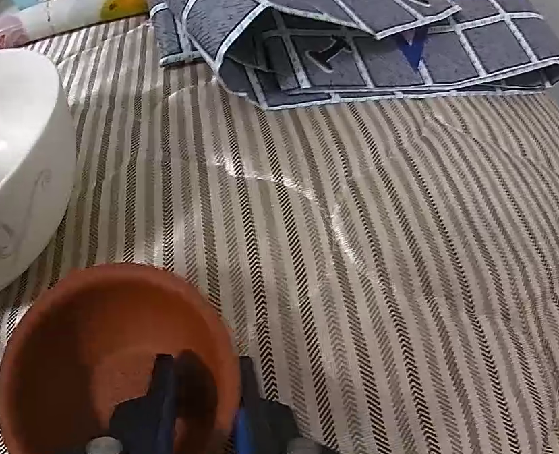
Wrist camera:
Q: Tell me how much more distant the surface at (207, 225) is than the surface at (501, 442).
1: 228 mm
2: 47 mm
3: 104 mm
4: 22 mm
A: 2
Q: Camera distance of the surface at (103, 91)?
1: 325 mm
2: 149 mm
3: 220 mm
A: 3
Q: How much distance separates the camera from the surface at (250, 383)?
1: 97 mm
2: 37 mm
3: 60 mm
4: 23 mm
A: 1
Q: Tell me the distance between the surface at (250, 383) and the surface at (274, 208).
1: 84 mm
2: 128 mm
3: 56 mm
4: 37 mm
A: 1
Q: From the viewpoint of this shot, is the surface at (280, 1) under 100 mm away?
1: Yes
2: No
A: 2
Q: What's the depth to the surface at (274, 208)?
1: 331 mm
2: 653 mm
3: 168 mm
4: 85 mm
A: 3
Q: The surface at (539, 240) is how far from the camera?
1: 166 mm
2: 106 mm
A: 1
